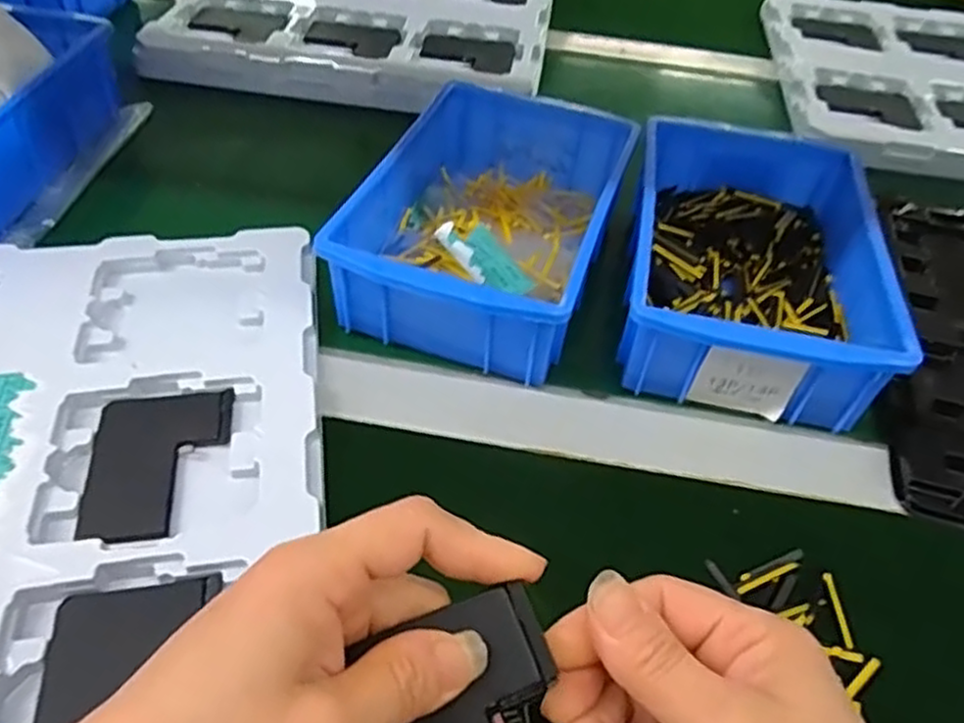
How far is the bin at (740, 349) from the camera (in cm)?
42.8
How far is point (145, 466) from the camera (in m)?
0.332
